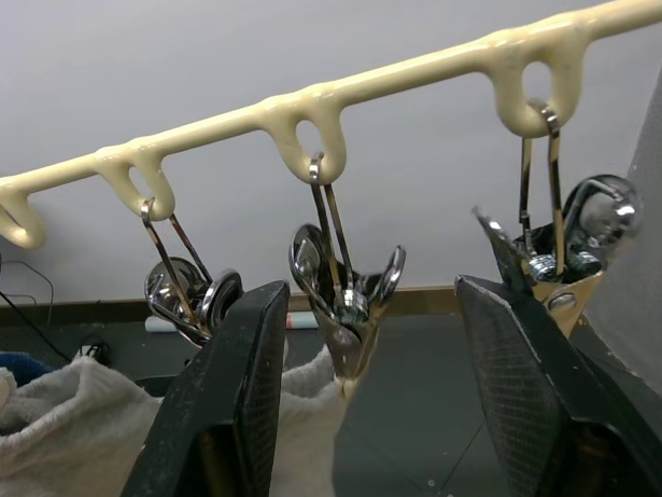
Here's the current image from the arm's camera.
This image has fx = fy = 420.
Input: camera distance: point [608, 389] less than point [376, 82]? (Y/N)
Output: Y
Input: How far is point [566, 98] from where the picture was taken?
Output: about 0.108 metres
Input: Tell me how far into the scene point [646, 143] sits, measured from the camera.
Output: about 0.741 metres
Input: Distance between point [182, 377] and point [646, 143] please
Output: about 0.920 metres
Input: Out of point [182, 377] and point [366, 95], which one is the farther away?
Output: point [366, 95]
